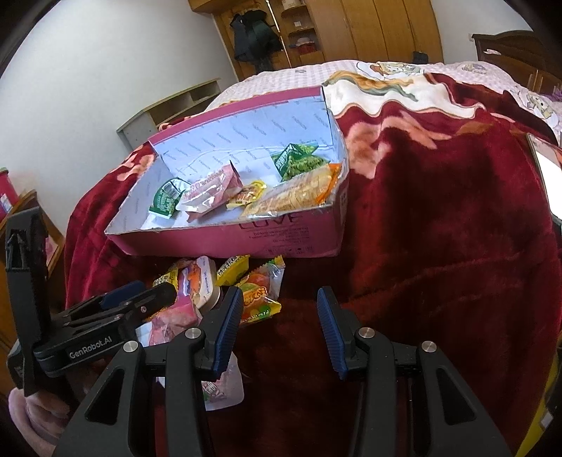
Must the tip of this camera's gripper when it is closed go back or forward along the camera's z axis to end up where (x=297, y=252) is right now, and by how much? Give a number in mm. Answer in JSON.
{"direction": "forward", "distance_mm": 32}

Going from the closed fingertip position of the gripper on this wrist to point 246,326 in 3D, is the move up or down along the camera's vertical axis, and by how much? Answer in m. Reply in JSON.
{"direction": "down", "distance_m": 0.024}

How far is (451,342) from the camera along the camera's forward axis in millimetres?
77

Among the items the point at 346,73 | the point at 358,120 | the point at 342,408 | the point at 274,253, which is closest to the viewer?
the point at 342,408

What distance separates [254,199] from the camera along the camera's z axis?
200 millimetres

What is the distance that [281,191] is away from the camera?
16.4cm

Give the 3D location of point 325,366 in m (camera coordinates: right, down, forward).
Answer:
(0.024, 0.073, 0.103)

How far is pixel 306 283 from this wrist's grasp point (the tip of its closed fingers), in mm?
28

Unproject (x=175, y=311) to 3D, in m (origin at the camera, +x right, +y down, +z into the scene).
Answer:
(-0.059, 0.042, 0.105)

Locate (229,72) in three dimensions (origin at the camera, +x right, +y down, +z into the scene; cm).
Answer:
(-79.9, -250.1, 252.7)

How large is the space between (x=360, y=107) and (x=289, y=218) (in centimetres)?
30.1

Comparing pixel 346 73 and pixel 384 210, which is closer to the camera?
pixel 384 210

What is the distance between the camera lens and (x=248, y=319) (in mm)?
124

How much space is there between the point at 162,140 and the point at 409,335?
1.219 feet

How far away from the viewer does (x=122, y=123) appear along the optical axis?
119.2 cm

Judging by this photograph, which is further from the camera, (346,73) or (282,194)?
(346,73)

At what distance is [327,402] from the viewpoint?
93mm

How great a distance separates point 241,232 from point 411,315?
12.1 cm

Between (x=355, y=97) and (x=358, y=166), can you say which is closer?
(x=358, y=166)

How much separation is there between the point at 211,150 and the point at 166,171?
100mm

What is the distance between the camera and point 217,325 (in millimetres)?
82

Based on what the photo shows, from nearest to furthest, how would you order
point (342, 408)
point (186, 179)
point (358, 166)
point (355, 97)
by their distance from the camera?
point (342, 408) → point (358, 166) → point (186, 179) → point (355, 97)

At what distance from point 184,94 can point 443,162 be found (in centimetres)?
196.6

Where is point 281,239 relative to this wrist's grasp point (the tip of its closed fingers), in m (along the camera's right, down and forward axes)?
(-0.001, -0.034, 0.023)

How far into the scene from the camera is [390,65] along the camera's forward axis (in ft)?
2.109

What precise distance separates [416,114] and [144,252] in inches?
16.92

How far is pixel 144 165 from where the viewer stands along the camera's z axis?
0.415 m
